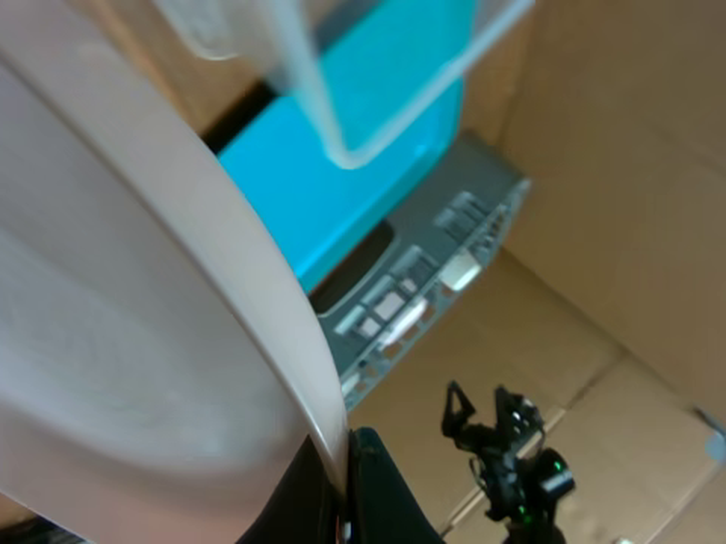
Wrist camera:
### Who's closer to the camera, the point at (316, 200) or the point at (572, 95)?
point at (316, 200)

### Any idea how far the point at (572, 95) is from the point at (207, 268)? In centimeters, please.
65.4

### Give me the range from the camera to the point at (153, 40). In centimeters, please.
20.4

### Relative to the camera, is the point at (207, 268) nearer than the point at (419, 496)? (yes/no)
Yes

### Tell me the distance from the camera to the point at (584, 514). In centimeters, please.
114.3

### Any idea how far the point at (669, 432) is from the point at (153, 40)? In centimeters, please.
132.1

